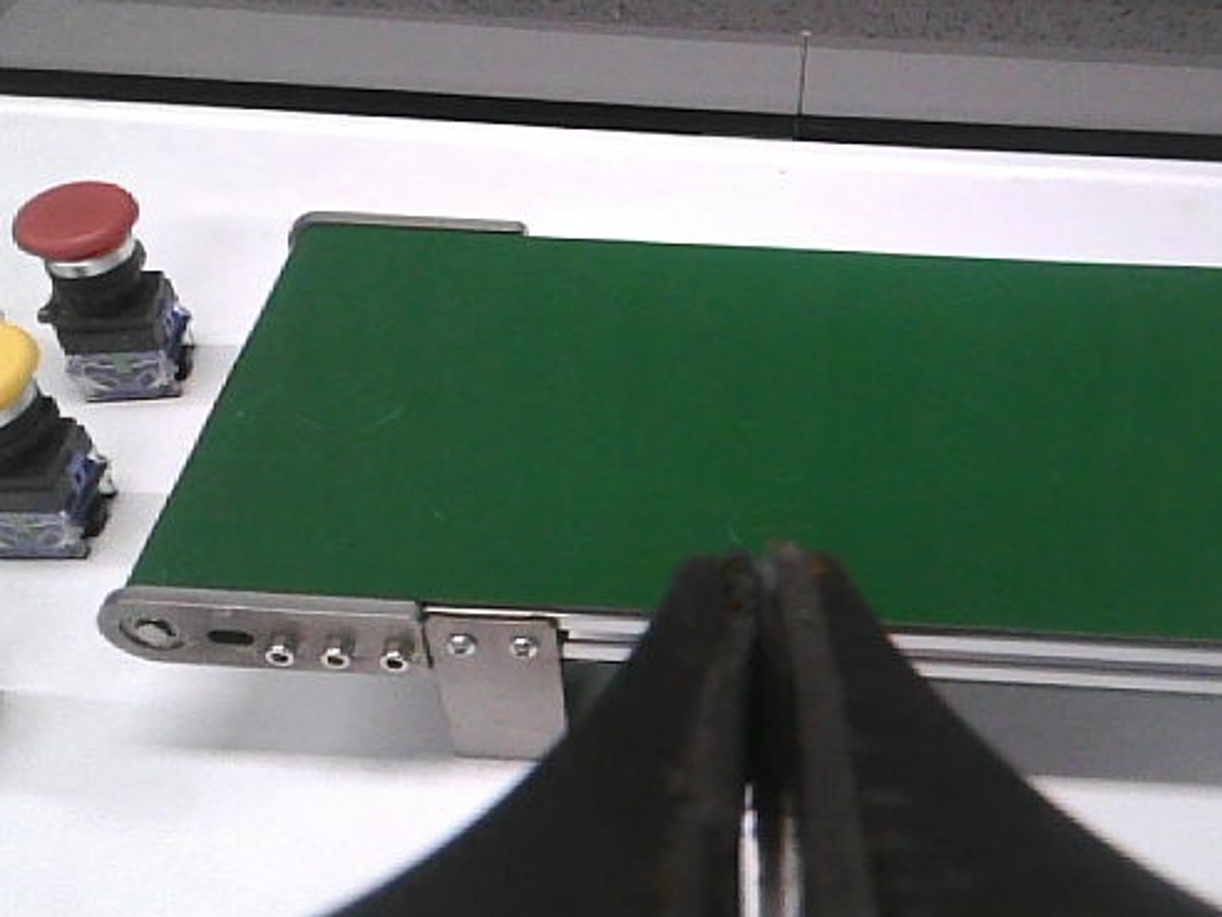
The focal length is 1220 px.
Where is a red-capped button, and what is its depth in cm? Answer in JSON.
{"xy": [75, 222], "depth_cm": 39.8}
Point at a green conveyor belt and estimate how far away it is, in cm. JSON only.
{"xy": [463, 416], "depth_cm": 34.1}
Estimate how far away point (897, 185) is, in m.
0.546
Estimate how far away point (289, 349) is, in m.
0.355
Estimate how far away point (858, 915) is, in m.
0.067
